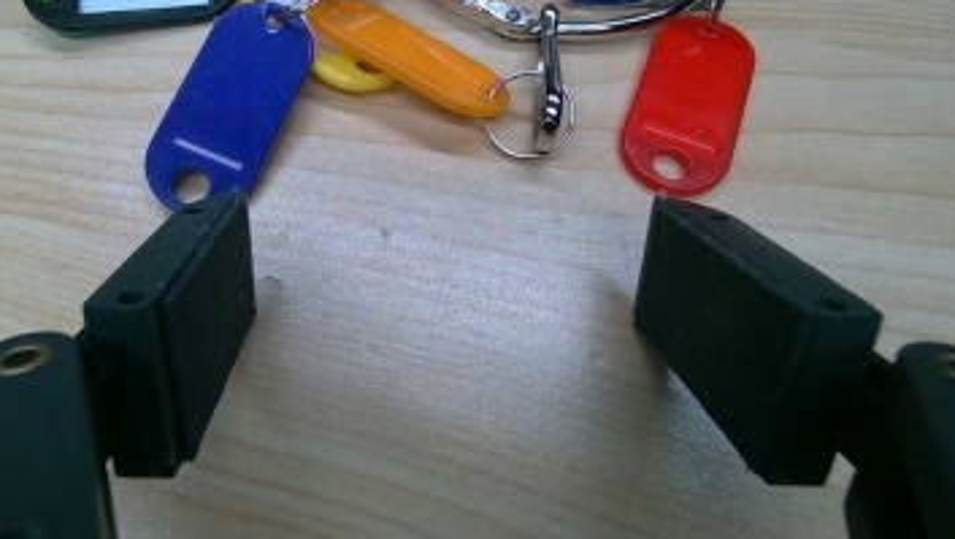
please estimate depth for the key tags
(Unit: centimetres) No need to be exact.
Answer:
12
What's the end-to-end length of the key tags? (Unit: centimetres) No need to be exact.
Answer:
5
